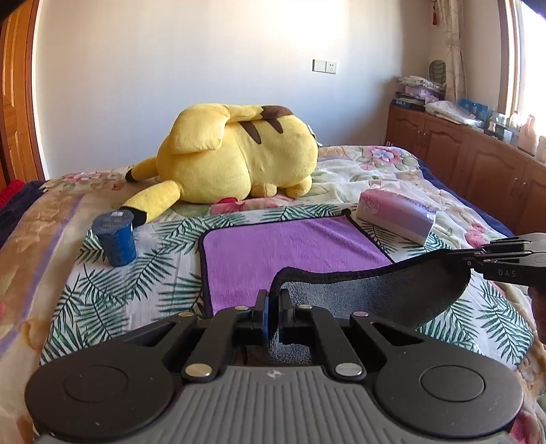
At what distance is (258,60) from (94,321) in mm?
1549

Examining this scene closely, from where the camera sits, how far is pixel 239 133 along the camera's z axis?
539mm

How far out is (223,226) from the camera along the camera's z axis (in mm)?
438

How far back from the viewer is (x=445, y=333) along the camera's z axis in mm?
256

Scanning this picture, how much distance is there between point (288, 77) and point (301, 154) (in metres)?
1.127

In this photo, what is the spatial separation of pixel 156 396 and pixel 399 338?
0.078 meters

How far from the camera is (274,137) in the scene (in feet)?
1.810

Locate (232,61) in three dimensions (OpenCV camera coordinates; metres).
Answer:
(-0.252, -1.029, 1.224)

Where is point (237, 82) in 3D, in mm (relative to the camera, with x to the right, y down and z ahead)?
(-229, -922, 1304)

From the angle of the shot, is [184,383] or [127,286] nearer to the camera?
[184,383]

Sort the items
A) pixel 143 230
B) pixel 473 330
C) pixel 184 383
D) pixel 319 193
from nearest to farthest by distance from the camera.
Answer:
pixel 184 383 < pixel 473 330 < pixel 143 230 < pixel 319 193

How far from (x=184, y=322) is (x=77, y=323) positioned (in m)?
0.268

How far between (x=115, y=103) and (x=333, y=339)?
5.438 ft

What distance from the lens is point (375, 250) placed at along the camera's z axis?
0.398 meters

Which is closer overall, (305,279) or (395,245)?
(305,279)

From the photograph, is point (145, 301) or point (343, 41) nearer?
point (145, 301)

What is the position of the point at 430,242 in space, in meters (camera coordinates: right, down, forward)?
(0.311, 0.011, 0.442)

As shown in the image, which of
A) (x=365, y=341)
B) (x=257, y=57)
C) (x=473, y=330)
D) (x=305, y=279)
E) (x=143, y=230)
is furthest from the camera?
(x=257, y=57)

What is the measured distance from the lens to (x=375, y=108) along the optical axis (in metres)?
1.610

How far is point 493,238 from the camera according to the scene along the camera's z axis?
0.505 metres

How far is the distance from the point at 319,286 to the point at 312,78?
64.12 inches

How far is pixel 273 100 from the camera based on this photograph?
1430 millimetres

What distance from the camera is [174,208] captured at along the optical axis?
0.500 meters
